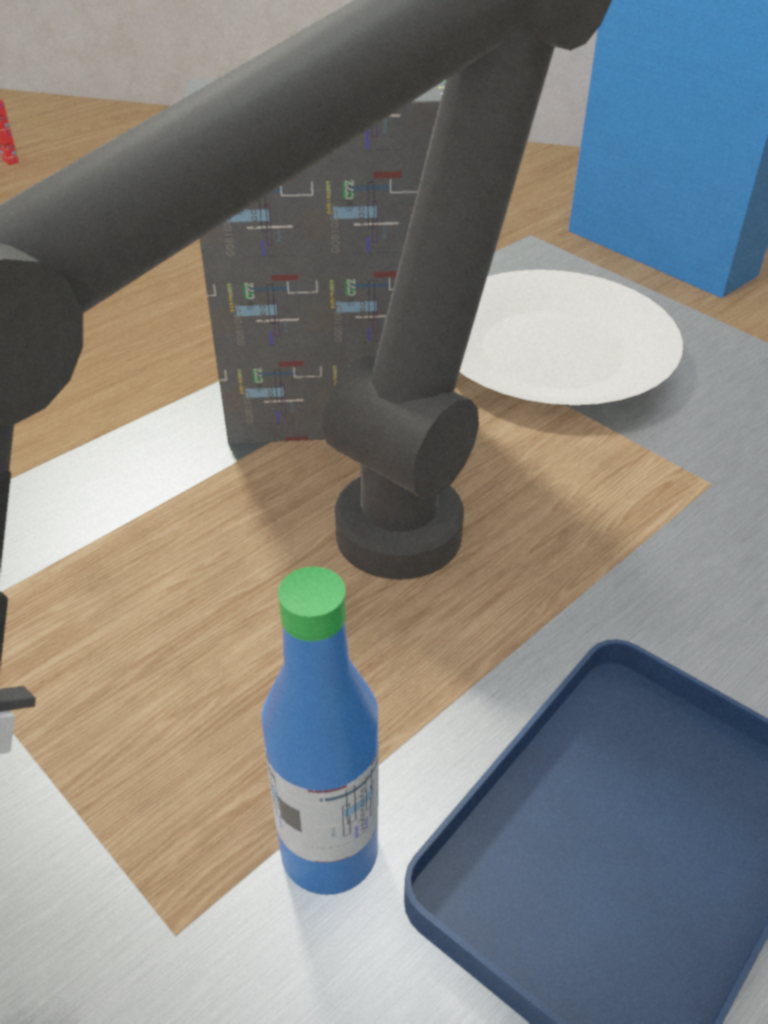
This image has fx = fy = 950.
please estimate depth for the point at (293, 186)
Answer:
70.8 centimetres or so.
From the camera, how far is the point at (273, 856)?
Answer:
Roughly 57.5 centimetres.
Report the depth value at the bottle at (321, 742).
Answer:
That's 45.8 centimetres.
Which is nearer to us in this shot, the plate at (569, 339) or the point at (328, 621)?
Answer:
That's the point at (328, 621).
